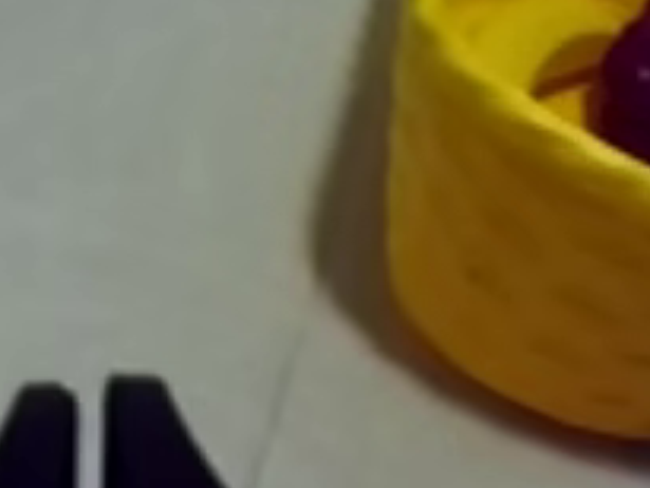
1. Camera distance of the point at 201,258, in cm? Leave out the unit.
35.8
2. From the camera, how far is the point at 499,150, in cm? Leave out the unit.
28.3
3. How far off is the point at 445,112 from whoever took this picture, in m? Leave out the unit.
0.291
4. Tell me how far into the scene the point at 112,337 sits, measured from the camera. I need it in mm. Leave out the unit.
332
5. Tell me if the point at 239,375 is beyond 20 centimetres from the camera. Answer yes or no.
Yes.
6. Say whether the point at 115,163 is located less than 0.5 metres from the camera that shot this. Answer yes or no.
Yes.
